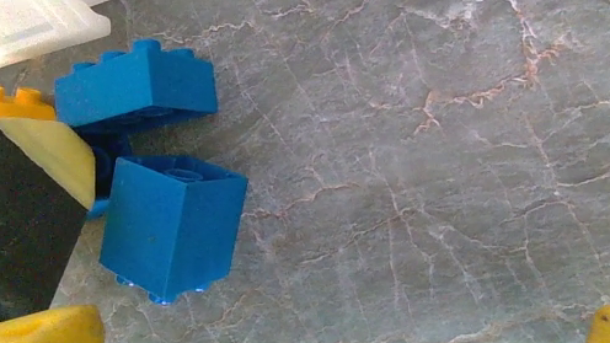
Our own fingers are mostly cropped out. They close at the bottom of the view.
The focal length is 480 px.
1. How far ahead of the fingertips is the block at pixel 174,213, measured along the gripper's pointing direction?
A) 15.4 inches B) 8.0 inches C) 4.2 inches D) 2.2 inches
D)
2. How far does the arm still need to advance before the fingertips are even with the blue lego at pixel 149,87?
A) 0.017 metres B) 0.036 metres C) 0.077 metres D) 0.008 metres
C)
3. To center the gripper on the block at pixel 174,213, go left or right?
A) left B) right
A)
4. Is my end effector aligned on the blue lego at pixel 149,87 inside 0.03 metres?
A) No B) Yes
A)
